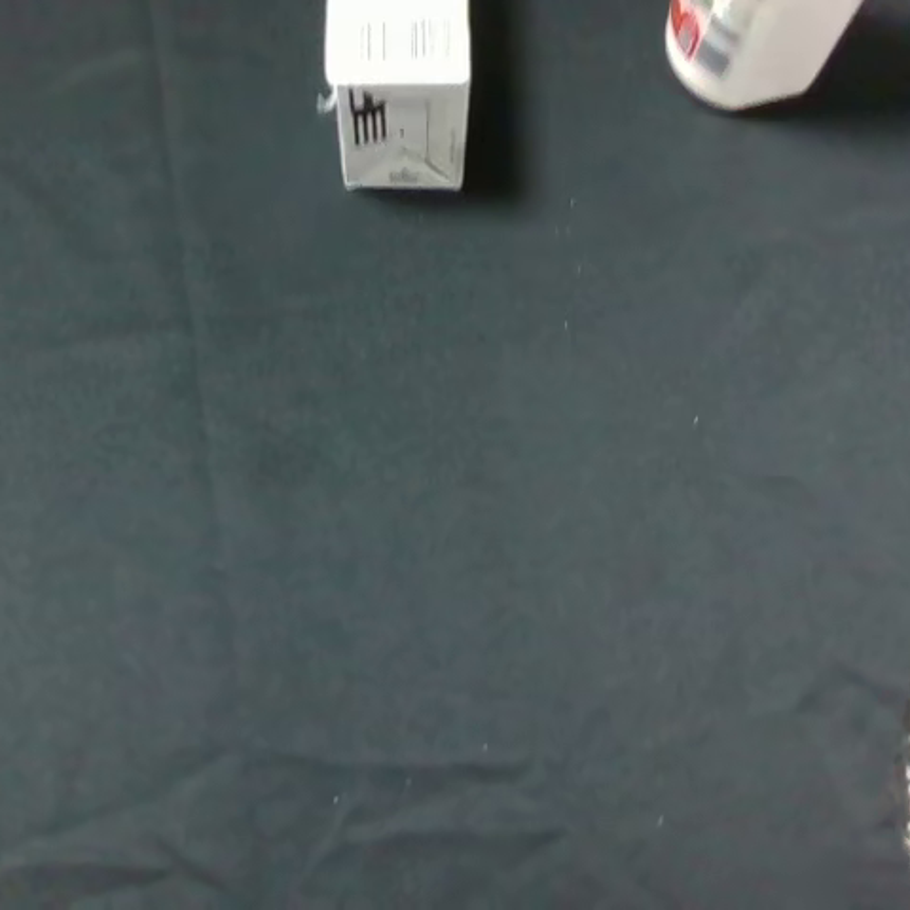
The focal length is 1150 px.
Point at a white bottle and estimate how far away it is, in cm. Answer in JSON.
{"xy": [744, 55], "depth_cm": 38.4}
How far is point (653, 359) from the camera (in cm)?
38.3
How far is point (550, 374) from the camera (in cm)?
38.2
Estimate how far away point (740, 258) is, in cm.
39.5
